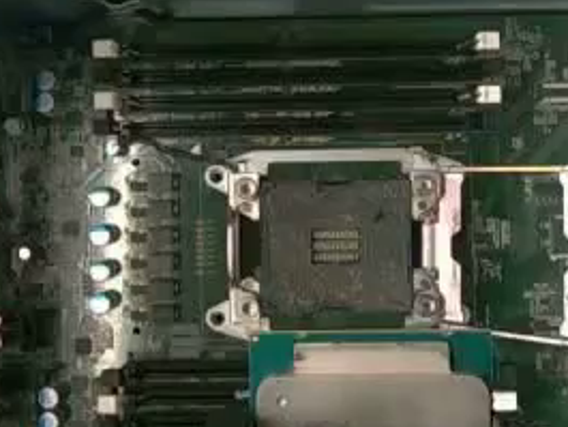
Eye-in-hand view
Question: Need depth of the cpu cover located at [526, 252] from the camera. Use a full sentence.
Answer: Seen from the camera, the cpu cover located at [526, 252] lies at a depth of 334 mm.

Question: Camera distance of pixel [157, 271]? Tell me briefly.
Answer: The range from the camera to pixel [157, 271] is 336 mm.

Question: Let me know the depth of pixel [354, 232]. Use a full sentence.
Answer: Seen from the camera, pixel [354, 232] lies at a depth of 334 mm.

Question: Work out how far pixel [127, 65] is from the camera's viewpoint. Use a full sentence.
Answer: In this image, the depth of pixel [127, 65] is roughly 334 mm.

